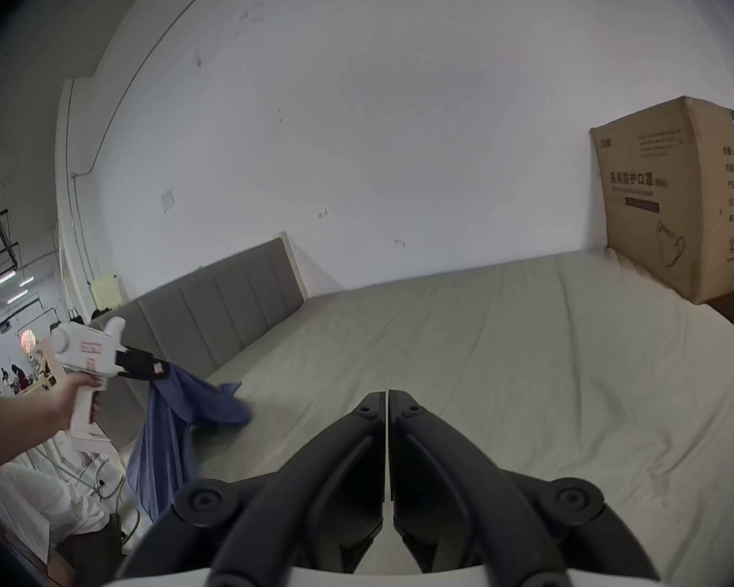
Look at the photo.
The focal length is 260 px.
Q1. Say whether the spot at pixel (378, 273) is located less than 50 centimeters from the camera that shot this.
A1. No

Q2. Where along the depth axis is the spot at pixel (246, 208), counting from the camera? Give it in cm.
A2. 137.7 centimeters

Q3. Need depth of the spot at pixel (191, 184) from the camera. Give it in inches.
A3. 58.6 inches

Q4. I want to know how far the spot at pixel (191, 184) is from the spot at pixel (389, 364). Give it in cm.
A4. 184.2 centimeters

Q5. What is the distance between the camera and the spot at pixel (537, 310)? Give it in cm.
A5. 57.2 centimeters

